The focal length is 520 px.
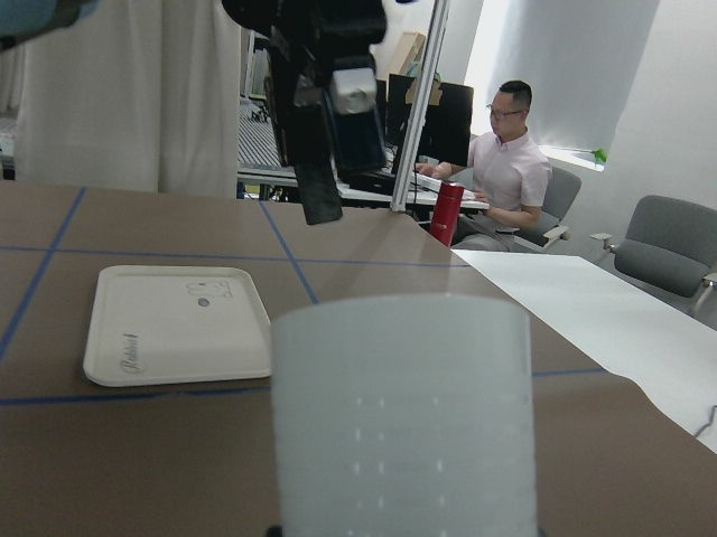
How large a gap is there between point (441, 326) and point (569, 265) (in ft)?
5.39

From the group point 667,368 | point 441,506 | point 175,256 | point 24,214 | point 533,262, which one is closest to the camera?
point 441,506

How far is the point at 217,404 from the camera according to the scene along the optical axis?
556 mm

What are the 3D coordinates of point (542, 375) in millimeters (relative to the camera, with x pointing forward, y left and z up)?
(739, -261, -155)

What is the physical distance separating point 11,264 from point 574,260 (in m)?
1.54

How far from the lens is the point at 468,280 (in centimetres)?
105.1

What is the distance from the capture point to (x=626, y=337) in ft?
3.89

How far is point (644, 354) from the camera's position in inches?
43.79

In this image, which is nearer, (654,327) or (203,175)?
(654,327)

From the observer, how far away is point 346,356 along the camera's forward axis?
11.2cm

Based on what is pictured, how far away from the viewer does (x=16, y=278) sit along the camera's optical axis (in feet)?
2.42

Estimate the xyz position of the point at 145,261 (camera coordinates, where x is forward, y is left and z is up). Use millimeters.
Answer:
(870, 360, 9)

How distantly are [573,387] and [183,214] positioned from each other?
841 mm

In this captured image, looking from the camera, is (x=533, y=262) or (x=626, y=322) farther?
(x=533, y=262)

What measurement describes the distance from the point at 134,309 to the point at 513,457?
26.96 inches

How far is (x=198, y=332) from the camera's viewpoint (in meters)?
0.68

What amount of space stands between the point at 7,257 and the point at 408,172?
0.94 metres

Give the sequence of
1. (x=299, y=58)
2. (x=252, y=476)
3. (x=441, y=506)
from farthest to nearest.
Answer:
(x=252, y=476) → (x=299, y=58) → (x=441, y=506)

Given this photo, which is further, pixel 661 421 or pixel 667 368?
pixel 667 368

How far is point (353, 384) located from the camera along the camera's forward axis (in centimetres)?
11.2

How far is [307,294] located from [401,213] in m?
0.66

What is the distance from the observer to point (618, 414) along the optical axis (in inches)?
26.58

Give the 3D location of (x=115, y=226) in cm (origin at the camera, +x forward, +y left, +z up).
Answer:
(99.4, 46.8, 7.7)
